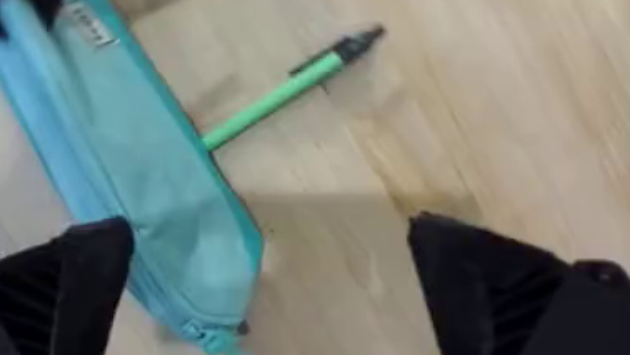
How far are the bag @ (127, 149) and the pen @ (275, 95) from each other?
Around 11 centimetres.

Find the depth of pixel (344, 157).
Close to 39 centimetres.

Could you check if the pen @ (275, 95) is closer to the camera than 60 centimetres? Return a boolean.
true

